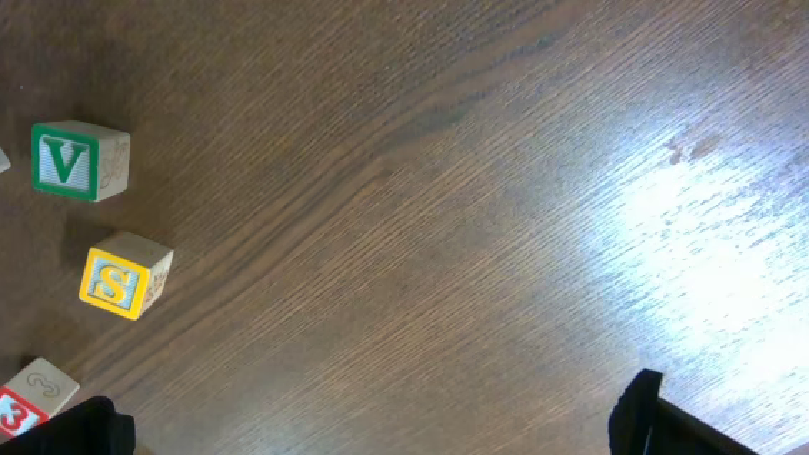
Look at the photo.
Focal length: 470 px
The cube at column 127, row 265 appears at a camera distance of 8.7 inches.
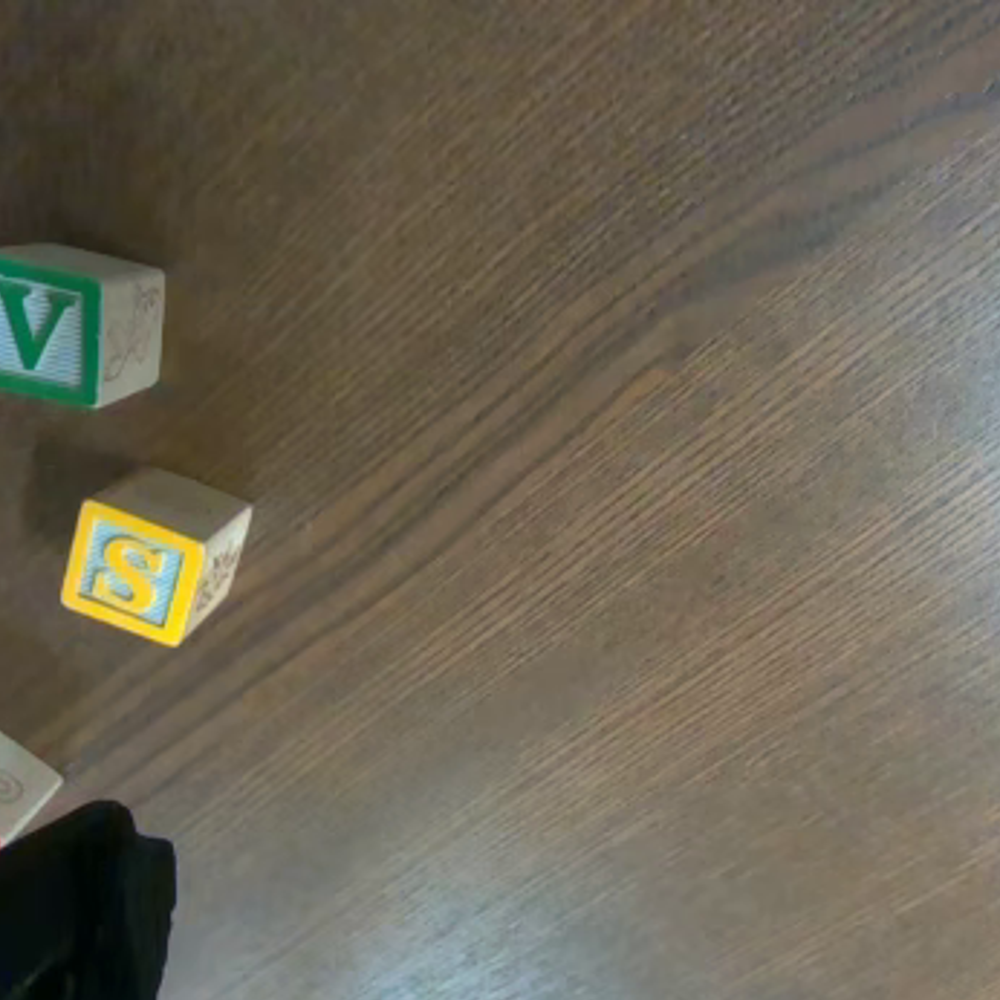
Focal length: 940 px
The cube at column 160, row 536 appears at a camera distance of 8.7 inches.
